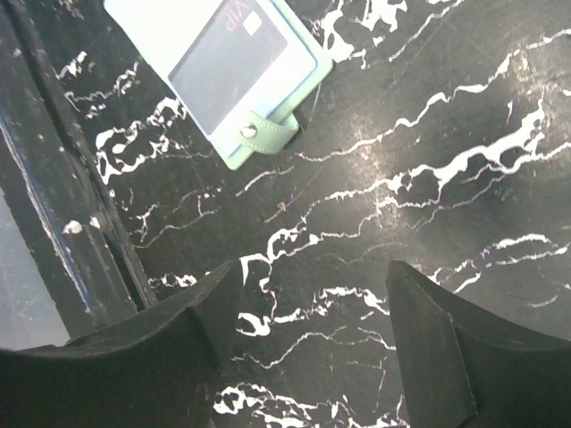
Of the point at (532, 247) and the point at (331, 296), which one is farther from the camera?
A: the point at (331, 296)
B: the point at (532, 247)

A

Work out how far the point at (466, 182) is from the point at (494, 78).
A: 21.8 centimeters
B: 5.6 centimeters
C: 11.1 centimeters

B

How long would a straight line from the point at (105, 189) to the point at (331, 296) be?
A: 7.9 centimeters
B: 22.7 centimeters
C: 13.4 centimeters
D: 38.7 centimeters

B

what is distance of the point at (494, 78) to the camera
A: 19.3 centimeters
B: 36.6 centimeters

A

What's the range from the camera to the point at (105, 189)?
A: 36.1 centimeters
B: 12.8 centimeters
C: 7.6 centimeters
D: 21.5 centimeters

A

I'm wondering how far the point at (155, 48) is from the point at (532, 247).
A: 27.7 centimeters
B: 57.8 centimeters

A

